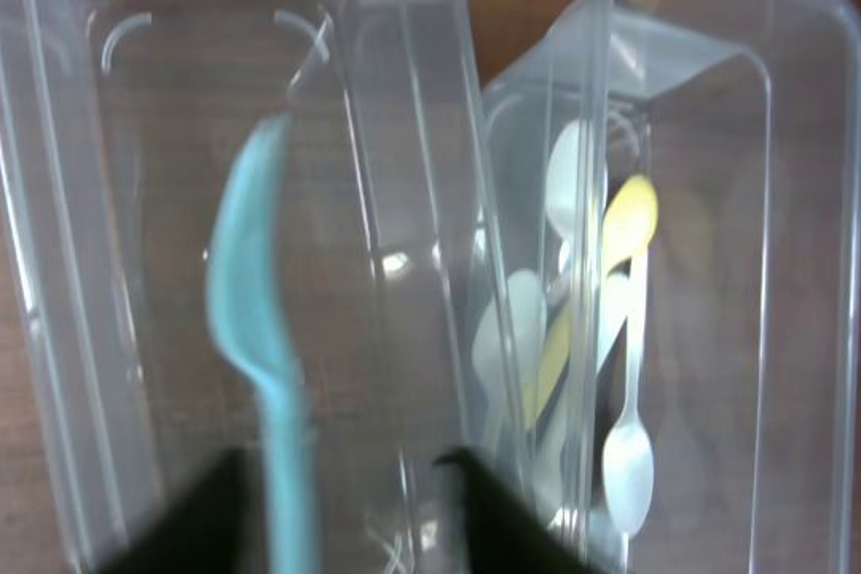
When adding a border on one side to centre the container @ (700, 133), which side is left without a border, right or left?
Left

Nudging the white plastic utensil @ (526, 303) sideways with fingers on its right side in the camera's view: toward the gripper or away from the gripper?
Toward the gripper

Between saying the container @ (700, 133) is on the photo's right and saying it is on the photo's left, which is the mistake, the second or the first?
The second

